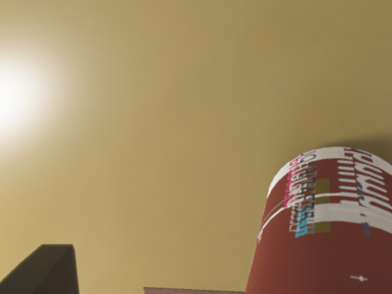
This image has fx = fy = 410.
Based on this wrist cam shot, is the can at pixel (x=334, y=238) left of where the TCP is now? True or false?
False.
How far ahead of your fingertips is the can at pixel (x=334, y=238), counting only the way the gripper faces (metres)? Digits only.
0.03
